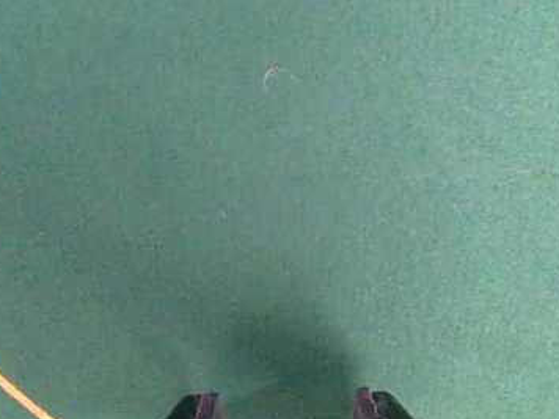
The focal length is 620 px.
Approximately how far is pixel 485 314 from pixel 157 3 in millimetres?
66

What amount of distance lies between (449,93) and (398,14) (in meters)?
0.013

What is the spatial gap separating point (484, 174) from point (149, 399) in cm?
6.4

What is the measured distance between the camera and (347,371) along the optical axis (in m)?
0.099

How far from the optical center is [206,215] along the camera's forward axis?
0.091 metres

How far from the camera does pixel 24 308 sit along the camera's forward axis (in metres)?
0.097

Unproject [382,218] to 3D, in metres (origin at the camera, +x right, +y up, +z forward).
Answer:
(0.015, -0.001, 0.090)

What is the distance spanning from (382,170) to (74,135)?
0.145 ft

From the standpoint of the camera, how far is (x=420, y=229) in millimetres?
91

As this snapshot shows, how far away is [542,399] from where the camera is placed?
0.100m

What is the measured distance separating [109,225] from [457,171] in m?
0.052

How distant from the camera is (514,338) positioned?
96 mm

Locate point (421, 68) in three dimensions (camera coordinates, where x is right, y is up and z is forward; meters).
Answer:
(0.019, 0.019, 0.083)

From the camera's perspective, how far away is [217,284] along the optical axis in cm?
9.5

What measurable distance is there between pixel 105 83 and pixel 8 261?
0.032 metres

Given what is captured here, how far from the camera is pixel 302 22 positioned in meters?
0.081

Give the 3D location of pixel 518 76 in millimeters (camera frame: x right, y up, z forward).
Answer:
(33, 18, 83)

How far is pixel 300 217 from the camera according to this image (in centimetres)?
9.1
